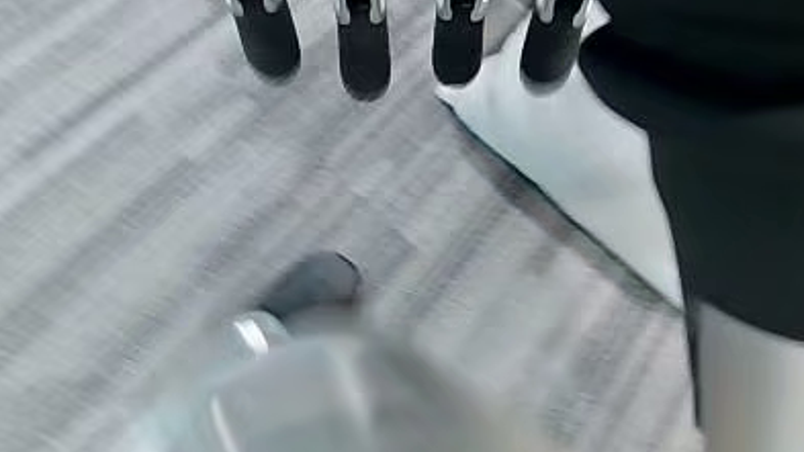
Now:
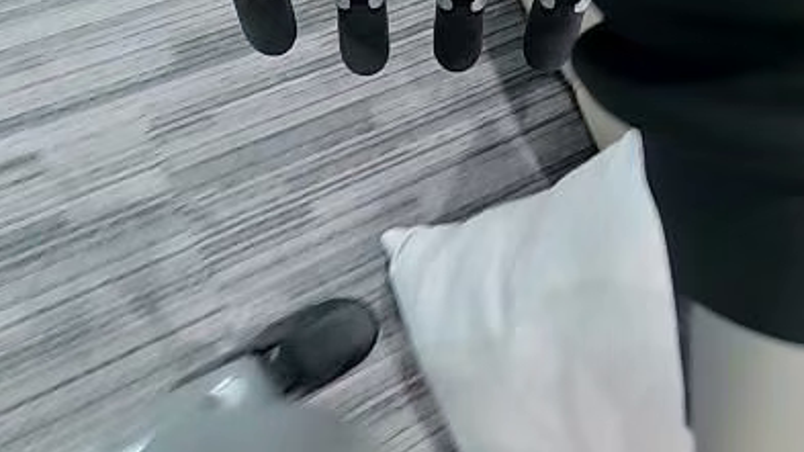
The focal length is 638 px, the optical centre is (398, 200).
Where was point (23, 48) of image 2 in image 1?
[77, 31]
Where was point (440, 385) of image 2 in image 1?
[544, 150]
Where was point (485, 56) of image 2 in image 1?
out of view
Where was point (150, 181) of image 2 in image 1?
[238, 102]
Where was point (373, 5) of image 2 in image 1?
on the gripper
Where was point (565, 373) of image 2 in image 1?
hidden
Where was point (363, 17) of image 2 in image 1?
on the gripper
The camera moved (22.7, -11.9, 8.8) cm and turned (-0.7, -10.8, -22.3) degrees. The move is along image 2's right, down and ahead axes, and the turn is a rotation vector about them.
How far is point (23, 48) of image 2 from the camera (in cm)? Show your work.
Same point in image 1: (77, 31)
Lens distortion: small
Without the rotation = (77, 31) rotated by (0.7, 10.8, 22.3) degrees = (294, -47)
Disparity in x = 294 - 23 = 271 px
Pixels from centre = 294 - 398 = -104 px
Depth = (focal length × move right - pixels from centre × move ahead) / disparity = (638 × 22.7 - (-104) × 8.8) / 271 = (14482.6 - (-915.2)) / 271 = 15397.8 / 271 = 56.8 cm
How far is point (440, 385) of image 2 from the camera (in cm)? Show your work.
Same point in image 1: (544, 150)
Lens distortion: small
Without the rotation = (544, 150) rotated by (0.7, 10.8, 22.3) degrees = (685, 226)
Disparity in x = 685 - 440 = 245 px
Pixels from centre = 685 - 398 = 287 px
Depth = (focal length × move right - pixels from centre × move ahead) / disparity = (638 × 22.7 - 287 × 8.8) / 245 = (14482.6 - 2525.6) / 245 = 11957 / 245 = 48.8 cm
